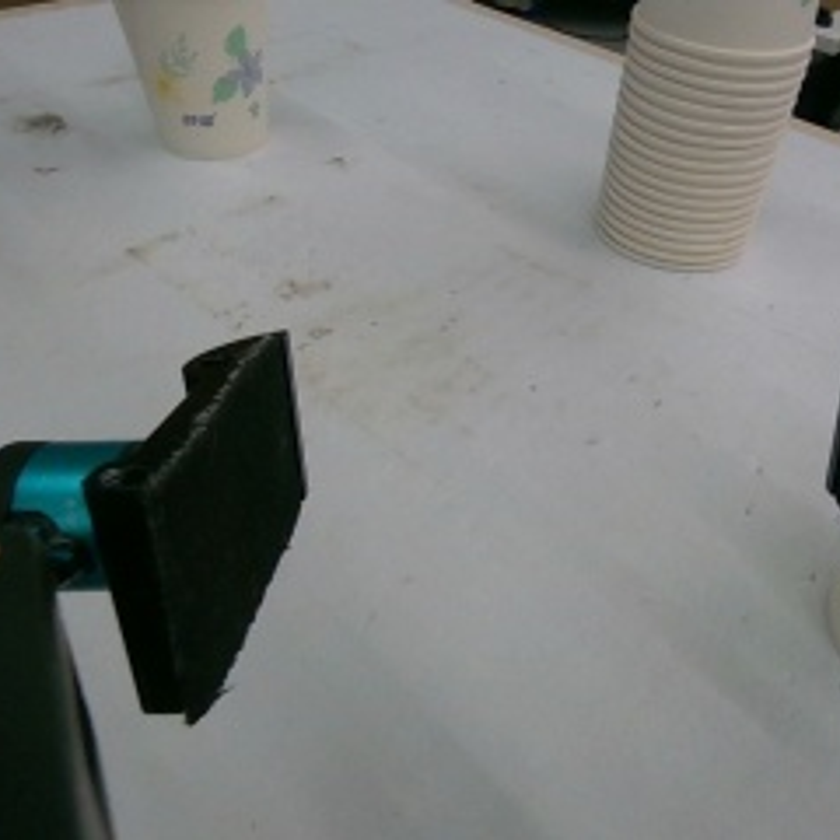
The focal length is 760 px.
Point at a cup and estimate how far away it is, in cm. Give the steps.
Pixel: (194, 40)
Edge pixels: (141, 80), (264, 80)
Size in the image = 264 - 141 = 123 px
True size: about 5.6 cm
Depth = focal length * true size / size in the image = 760 * 5.6 / 123 = 34.6 cm
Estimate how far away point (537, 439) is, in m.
0.25
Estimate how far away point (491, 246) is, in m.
0.34
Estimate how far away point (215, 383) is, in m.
0.09
